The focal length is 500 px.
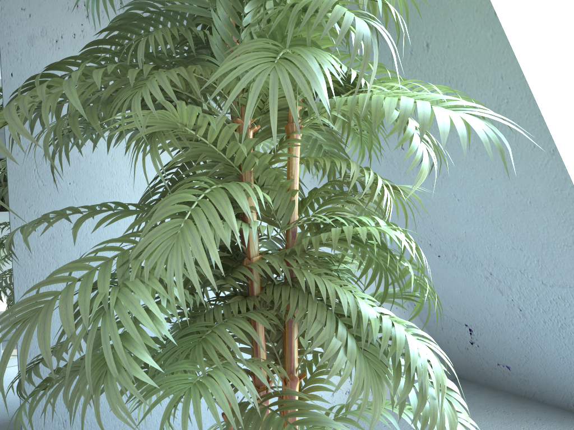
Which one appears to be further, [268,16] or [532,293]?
[532,293]

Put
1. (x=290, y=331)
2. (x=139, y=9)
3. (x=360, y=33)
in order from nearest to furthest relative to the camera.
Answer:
(x=360, y=33)
(x=290, y=331)
(x=139, y=9)

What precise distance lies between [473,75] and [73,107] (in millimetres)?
1172

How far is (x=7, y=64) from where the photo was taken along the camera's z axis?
66.8 inches

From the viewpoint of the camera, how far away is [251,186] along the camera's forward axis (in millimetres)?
922

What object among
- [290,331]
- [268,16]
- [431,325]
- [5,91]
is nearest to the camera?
[268,16]

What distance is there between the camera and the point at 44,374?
5.68 ft

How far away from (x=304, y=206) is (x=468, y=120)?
511 millimetres

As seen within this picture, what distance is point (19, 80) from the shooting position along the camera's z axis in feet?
5.63

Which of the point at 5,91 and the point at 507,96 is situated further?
the point at 5,91

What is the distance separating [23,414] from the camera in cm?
169

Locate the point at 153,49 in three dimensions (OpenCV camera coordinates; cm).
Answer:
(-22, -27, 82)

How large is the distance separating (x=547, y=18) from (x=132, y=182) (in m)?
1.51

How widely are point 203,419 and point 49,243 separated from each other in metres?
0.94

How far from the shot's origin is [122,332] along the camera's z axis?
2.29 ft

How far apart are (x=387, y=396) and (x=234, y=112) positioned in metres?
2.09

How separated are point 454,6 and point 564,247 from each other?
909 mm

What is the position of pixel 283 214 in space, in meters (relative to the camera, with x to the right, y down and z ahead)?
(-0.01, 0.00, 0.97)

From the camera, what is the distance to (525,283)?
198 centimetres

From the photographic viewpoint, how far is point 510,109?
151 cm

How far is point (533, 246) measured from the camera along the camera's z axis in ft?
5.95

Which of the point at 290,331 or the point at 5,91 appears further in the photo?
the point at 5,91

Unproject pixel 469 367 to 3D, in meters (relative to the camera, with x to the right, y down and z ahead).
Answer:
(1.00, 0.84, 2.73)
